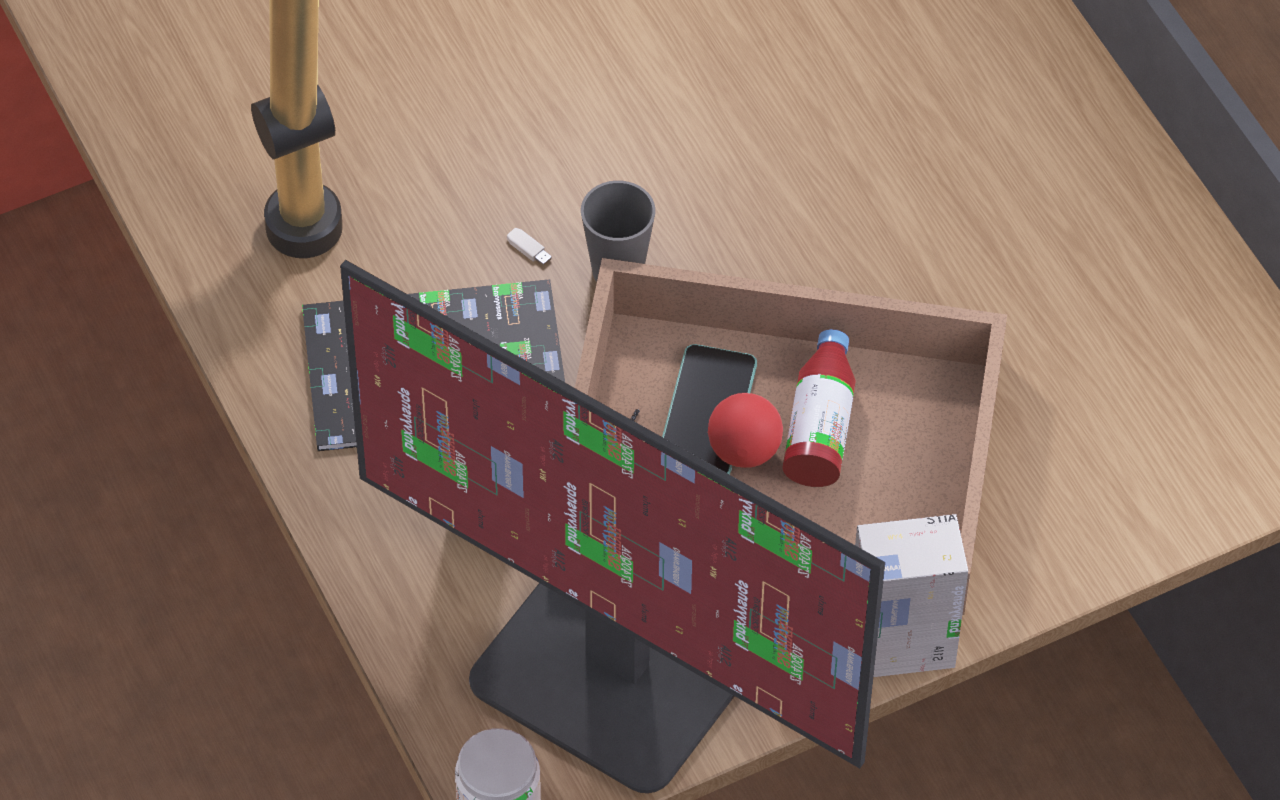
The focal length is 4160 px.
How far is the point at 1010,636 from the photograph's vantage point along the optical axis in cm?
392.9

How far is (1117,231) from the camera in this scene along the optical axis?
4.20 meters

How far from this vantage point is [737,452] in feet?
13.06

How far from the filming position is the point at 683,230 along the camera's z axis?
4193mm

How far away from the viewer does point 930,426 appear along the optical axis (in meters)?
4.06

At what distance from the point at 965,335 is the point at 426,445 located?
1.982 ft

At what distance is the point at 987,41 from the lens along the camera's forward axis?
4332 mm

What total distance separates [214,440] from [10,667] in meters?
0.39

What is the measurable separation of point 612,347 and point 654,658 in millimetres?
362

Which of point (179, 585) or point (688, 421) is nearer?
point (688, 421)

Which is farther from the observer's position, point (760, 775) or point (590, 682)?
point (760, 775)

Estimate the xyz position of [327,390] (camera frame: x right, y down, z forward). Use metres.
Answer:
(-0.306, -0.009, 4.069)

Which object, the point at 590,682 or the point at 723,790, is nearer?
the point at 590,682

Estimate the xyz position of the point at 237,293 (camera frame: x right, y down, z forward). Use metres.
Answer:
(-0.401, -0.106, 4.146)

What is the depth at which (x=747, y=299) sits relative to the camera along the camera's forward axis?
13.364ft

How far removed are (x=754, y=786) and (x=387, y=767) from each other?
42.2 cm

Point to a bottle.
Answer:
[820,414]

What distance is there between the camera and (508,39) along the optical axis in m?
4.33

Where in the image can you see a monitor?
(610, 552)
